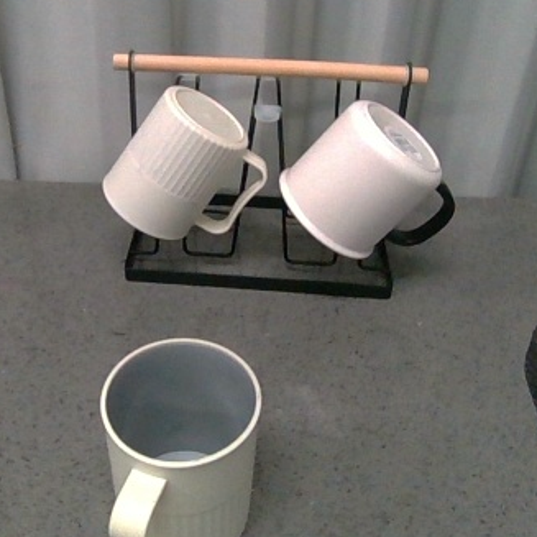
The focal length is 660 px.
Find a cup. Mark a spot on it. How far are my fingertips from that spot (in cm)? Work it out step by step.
Where the fingertips would meet: pixel (243, 340), depth ≈ 10.0 cm
Cup: pixel (181, 399), depth ≈ 38.6 cm
Ahead = object depth - fingertip depth = 38.6 - 10.0 = 28.6 cm
Right of the fingertips ≈ -1.4 cm
Down from the fingertips ≈ 10.0 cm
Total distance = √(ahead² + right² + down²) = √(28.6² + (-1.4)² + 10.0²) = 30.3 cm
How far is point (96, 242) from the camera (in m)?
0.61
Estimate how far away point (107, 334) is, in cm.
50.6
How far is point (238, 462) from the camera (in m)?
0.32
